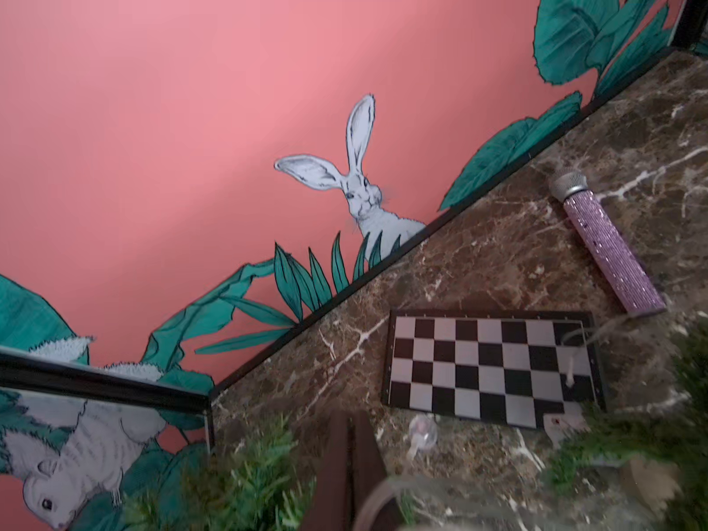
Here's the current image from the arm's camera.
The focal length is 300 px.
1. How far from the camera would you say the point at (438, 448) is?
43.0 cm
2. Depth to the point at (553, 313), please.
41.7 cm
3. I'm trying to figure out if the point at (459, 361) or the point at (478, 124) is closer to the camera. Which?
The point at (459, 361)
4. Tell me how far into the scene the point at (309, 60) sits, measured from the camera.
35.4 cm
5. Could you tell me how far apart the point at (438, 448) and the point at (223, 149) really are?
48.0 cm
